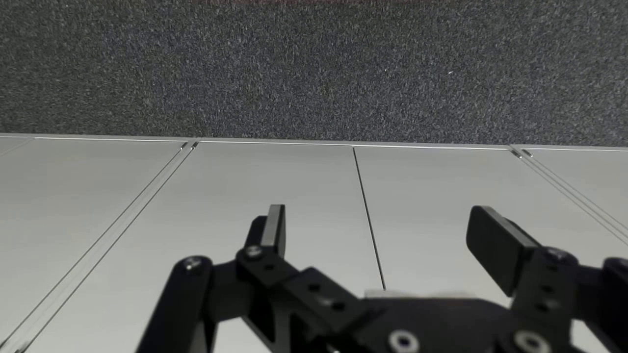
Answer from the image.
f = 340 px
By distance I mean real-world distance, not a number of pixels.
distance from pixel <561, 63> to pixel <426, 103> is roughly 1.6 feet
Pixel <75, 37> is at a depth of 4.0 feet.
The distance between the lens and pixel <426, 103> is 4.3 feet.
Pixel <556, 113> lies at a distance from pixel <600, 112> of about 0.5 feet.
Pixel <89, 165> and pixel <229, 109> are 1.7 feet apart.
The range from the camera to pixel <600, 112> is 4.3 feet.
